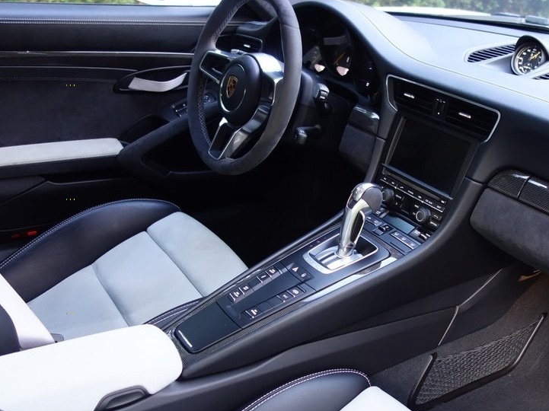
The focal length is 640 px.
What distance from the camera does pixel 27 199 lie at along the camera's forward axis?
2.14 metres

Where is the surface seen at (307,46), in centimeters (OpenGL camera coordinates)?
(10, 49, -198)

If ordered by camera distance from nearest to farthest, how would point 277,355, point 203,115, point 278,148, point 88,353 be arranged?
point 88,353 → point 277,355 → point 203,115 → point 278,148

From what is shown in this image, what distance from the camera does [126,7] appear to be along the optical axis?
2240 millimetres

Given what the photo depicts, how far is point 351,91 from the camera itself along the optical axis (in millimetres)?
1882

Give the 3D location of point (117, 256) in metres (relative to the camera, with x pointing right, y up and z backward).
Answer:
(-0.43, -0.14, -1.77)

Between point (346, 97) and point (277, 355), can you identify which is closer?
point (277, 355)

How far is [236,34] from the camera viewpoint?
221cm

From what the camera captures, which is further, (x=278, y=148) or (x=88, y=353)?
(x=278, y=148)

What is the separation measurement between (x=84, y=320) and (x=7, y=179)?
2.42 feet

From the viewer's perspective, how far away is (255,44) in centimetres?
201

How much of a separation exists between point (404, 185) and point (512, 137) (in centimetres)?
34

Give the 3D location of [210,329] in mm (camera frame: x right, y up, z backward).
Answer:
(-142, -278, -1435)

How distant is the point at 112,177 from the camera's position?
228 cm

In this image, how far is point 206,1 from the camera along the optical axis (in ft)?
7.84

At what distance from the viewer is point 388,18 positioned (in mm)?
1836

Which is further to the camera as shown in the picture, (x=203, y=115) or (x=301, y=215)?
(x=301, y=215)

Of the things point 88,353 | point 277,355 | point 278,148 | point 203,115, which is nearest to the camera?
point 88,353

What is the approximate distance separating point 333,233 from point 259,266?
0.21 metres

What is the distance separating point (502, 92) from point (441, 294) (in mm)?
533

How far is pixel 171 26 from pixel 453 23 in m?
0.96

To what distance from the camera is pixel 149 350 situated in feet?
3.91

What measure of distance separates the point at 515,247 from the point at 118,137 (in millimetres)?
1482
